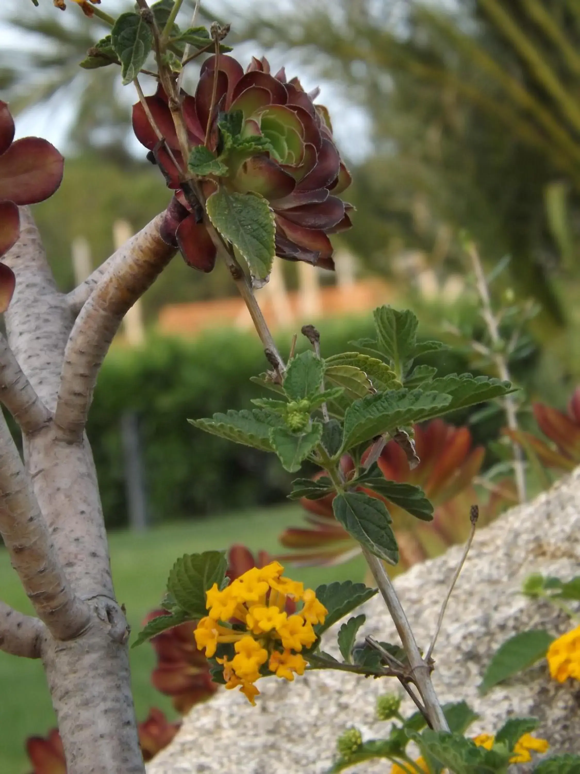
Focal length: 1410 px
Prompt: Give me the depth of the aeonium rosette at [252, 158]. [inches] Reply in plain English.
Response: The depth is 29.4 in.

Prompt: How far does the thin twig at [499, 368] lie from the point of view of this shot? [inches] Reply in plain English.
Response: 53.7 in, roughly.

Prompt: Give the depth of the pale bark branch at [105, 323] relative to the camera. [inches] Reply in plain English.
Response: Somewhere near 32.2 in.

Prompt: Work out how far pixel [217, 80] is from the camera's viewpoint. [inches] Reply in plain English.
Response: Looks like 29.5 in.

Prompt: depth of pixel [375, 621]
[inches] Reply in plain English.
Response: About 43.6 in.

